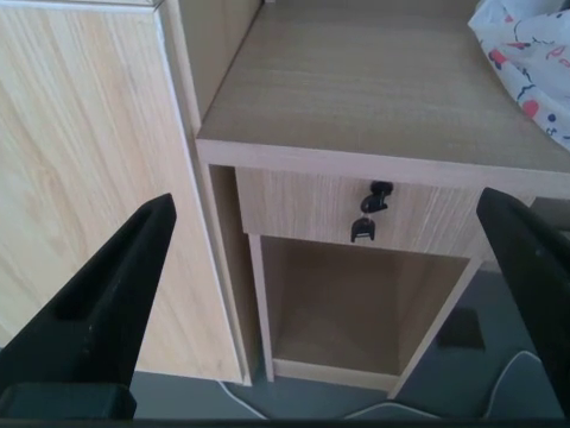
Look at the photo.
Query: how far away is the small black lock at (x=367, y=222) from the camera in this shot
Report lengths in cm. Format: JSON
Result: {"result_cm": 39.1}
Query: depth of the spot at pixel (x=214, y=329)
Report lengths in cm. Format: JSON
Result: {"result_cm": 64.9}
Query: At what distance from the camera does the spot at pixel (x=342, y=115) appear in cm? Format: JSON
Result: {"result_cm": 38.5}
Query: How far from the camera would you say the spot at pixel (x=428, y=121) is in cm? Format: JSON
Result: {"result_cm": 37.8}
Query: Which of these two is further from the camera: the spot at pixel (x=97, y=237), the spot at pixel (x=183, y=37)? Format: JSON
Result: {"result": "spot at pixel (x=97, y=237)"}
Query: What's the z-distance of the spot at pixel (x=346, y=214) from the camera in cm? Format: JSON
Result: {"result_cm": 42.2}
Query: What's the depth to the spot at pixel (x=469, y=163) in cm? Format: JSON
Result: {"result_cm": 33.8}
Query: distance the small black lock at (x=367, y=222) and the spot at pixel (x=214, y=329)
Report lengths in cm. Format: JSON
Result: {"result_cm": 37.6}
